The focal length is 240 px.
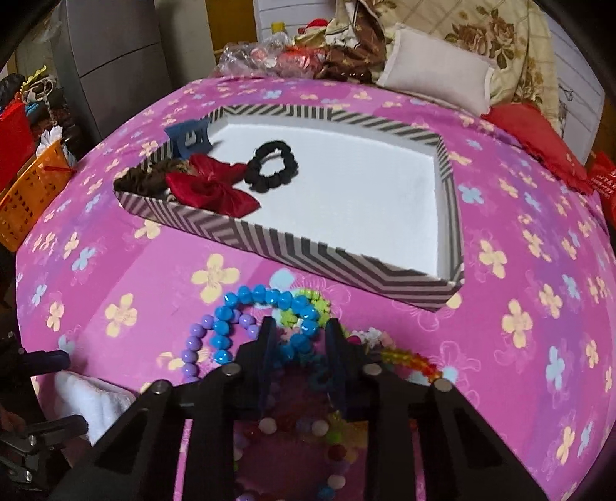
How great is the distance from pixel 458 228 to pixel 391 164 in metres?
0.13

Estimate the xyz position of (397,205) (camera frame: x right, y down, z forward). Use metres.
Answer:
(0.092, -0.053, 0.198)

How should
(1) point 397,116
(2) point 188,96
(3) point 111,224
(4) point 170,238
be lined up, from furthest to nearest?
(2) point 188,96 > (1) point 397,116 > (3) point 111,224 > (4) point 170,238

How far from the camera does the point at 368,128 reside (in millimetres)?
259

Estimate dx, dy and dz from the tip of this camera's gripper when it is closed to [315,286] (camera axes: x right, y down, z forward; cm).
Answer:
(1.2, -2.1, 3.0)

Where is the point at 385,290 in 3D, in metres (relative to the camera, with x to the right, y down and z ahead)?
(0.056, 0.017, 0.141)

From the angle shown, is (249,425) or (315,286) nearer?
(249,425)

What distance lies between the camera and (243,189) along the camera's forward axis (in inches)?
8.67

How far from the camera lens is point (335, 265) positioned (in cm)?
14.0

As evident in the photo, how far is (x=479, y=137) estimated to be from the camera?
0.31 metres

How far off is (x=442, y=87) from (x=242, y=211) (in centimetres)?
80.0

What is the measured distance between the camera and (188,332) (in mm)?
143

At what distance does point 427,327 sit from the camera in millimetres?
134

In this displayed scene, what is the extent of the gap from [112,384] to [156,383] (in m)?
0.11

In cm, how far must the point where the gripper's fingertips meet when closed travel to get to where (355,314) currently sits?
3.9

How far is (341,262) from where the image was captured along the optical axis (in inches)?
5.32

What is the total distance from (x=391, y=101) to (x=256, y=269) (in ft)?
1.53

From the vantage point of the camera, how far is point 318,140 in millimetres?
270

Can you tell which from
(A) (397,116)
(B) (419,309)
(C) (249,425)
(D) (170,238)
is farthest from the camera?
(A) (397,116)

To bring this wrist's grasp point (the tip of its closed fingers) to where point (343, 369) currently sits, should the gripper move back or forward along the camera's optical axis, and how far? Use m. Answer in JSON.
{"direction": "back", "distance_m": 0.051}

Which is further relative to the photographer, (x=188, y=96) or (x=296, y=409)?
(x=188, y=96)

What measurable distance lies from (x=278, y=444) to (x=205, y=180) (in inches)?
8.23

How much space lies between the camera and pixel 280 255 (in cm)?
15.9

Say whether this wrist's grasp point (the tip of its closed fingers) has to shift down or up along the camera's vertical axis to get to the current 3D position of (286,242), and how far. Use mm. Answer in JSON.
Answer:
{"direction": "up", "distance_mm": 49}

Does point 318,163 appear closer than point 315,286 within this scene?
No

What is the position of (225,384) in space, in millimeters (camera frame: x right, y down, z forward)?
(-24, 41, 69)

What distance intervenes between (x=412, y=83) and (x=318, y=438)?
90.0cm
